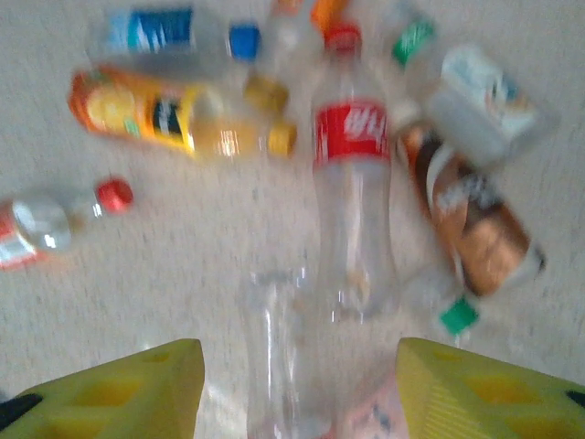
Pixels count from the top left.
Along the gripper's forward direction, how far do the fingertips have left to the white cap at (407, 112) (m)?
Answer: The white cap at (407, 112): 0.235 m.
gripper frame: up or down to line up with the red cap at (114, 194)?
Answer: Go down.
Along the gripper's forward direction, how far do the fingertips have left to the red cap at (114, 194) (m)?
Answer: The red cap at (114, 194): 0.216 m.
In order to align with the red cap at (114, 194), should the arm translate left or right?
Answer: Left!
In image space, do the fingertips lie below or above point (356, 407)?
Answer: The fingertips appear above point (356, 407) in the 2D image.
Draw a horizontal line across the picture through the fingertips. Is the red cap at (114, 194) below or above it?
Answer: In the picture, the red cap at (114, 194) is above the fingertips.
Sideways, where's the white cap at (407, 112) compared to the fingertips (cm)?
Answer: 9.0 cm right, approximately.
